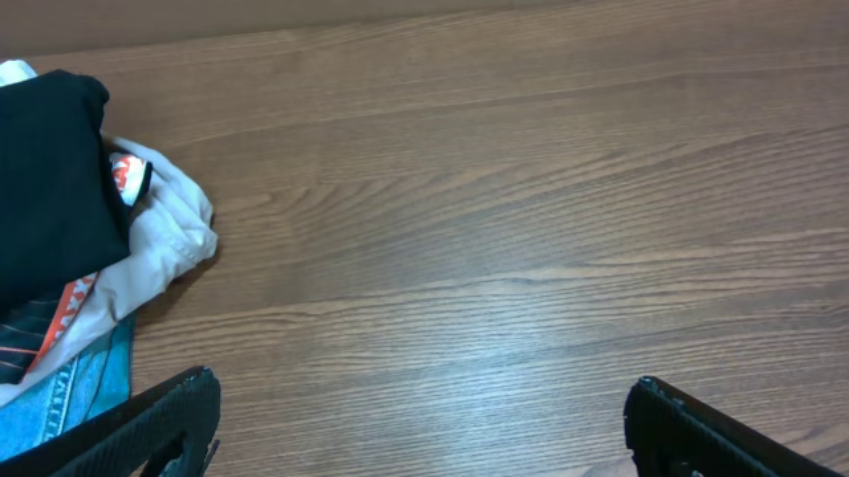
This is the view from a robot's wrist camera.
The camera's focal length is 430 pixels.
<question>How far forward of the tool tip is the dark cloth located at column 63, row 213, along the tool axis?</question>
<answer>Approximately 172mm.</answer>
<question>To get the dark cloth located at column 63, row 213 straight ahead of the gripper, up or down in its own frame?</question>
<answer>It's down in the gripper's frame.</answer>
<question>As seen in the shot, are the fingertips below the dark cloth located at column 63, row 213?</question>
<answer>Yes.</answer>
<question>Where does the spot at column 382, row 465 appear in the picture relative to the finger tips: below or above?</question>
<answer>In the picture, the spot at column 382, row 465 is below the finger tips.</answer>
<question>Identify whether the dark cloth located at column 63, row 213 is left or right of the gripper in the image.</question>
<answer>Hmm, left.</answer>
